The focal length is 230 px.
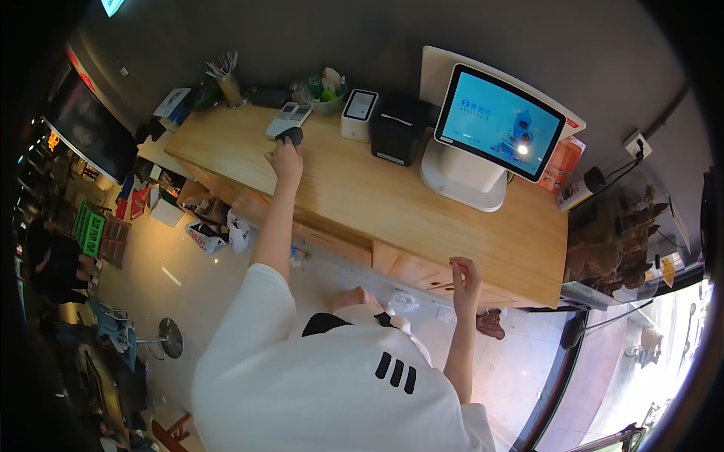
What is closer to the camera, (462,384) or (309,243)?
(462,384)

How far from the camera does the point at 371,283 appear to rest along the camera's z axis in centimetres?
144.6

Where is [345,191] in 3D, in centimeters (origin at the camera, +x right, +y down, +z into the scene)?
(-5.5, -9.0, 60.7)

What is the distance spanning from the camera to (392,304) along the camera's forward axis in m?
1.409

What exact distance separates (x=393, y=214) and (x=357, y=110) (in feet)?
1.086

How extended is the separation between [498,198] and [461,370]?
1.490 feet

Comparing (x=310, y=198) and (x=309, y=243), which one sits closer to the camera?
(x=310, y=198)

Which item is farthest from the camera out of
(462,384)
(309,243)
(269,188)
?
(309,243)

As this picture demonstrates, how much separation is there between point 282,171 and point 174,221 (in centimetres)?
207.1

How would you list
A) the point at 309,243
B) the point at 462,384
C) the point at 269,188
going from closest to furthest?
1. the point at 462,384
2. the point at 269,188
3. the point at 309,243

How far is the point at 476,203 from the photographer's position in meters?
0.569

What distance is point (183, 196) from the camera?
1403mm

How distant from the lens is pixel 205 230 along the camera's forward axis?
4.965 feet

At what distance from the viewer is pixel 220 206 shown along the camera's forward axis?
144.1 cm

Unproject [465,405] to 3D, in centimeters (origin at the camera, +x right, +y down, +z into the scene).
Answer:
(20.4, 37.4, 33.5)

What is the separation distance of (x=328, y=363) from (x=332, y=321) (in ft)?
0.906

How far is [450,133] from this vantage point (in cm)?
40.1

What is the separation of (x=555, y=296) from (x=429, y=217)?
18.77 inches

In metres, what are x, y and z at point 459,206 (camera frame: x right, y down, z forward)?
(0.244, -0.049, 0.572)

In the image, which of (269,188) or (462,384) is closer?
(462,384)

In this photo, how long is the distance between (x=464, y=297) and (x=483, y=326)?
4.301ft

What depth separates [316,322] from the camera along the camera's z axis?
51.9 cm

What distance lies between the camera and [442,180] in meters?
0.573
